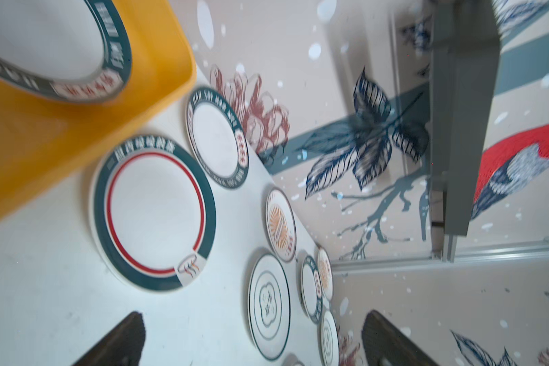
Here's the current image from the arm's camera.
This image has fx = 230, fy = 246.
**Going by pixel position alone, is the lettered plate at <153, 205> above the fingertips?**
yes

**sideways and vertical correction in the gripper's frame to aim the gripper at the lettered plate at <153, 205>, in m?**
left by 0.12 and down by 0.06

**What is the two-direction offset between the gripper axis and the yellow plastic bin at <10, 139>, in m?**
left by 0.18 and up by 0.04

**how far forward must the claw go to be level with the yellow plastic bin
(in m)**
0.11

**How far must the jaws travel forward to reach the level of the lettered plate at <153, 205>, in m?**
0.19

